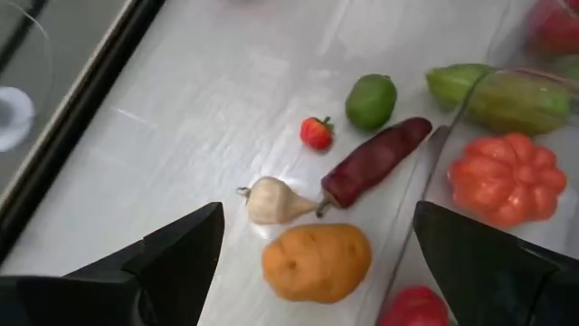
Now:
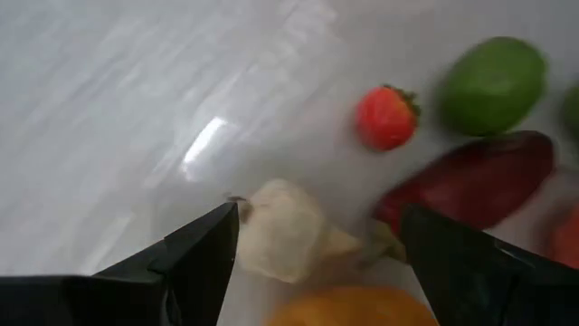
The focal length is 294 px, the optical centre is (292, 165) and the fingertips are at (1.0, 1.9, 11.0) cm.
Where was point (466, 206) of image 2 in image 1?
[364, 170]
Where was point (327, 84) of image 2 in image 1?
[286, 122]
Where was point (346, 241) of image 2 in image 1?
[304, 202]
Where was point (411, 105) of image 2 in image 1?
[326, 124]
